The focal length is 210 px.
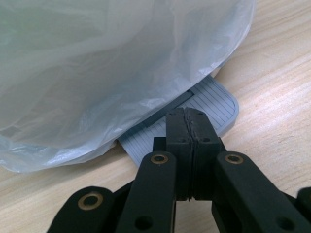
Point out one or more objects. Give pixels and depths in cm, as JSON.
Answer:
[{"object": "bag", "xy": [81, 73], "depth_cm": 7.0}]

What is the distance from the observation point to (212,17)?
0.092m

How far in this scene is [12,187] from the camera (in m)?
0.137

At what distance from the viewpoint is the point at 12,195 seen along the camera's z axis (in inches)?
5.28

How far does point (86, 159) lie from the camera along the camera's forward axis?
11.2 centimetres

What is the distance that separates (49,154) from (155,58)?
0.210ft

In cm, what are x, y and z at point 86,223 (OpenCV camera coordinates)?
(-1.6, 2.4, 4.9)

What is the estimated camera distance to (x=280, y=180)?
100 mm

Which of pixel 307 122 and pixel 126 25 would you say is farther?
pixel 307 122

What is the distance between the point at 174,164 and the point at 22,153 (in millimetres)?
71

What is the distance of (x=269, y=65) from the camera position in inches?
5.62

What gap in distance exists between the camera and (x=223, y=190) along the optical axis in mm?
60

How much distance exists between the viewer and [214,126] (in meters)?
0.117

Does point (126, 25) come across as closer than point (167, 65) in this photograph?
Yes

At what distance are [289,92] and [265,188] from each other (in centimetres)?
9.9

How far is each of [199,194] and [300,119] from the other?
8.2cm

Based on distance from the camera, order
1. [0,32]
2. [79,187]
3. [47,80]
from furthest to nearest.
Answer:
[79,187] → [47,80] → [0,32]

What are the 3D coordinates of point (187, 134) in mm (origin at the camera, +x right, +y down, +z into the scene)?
(12, 7, 78)
